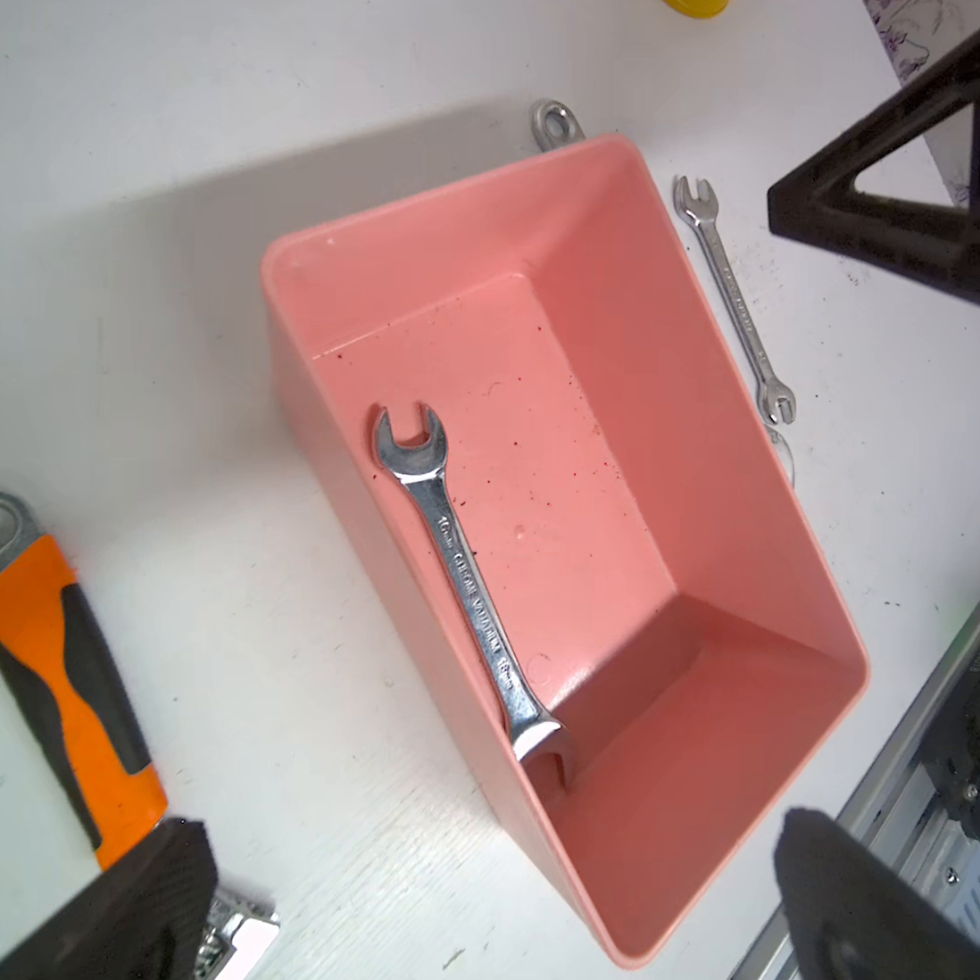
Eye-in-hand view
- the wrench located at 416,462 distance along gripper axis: 18 cm
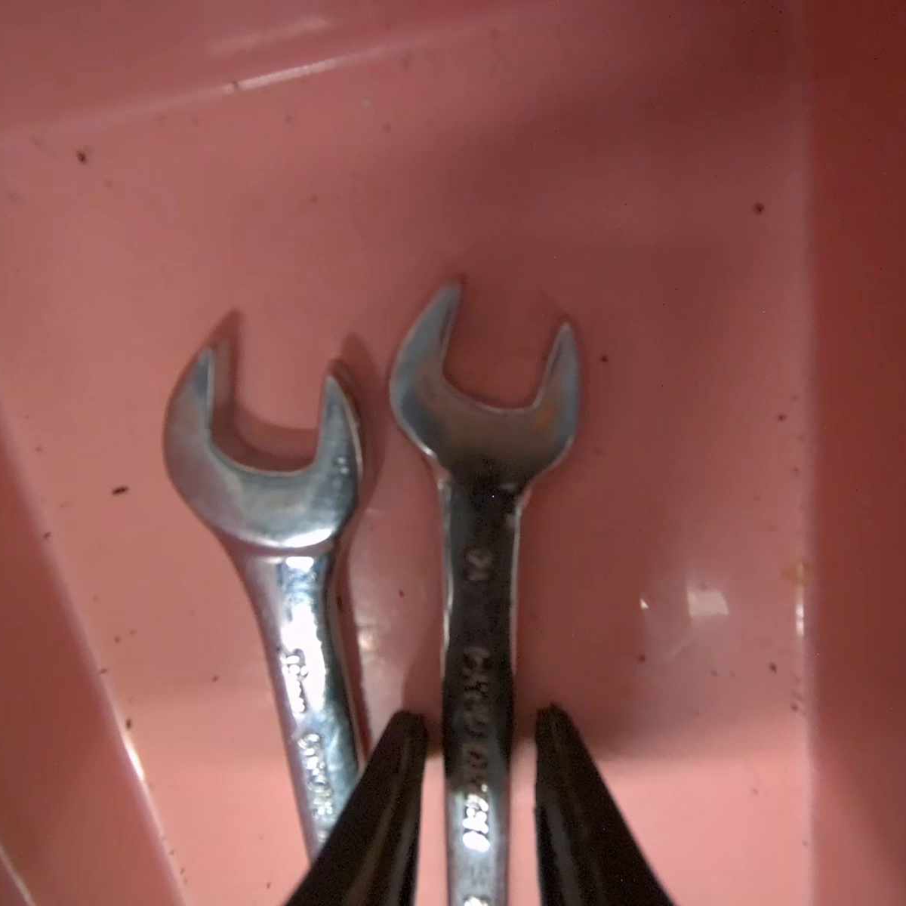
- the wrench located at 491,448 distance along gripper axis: 1 cm
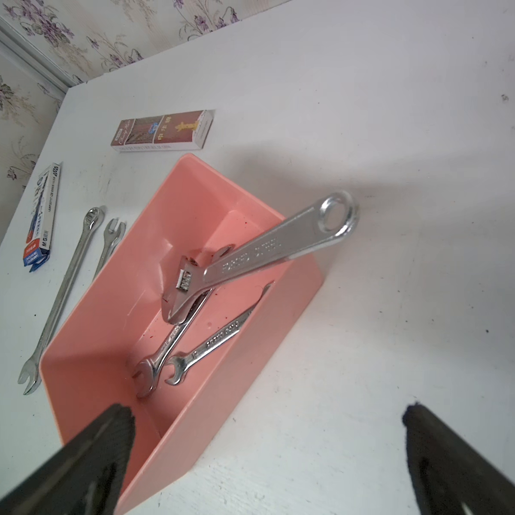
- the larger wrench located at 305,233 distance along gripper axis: 9 cm
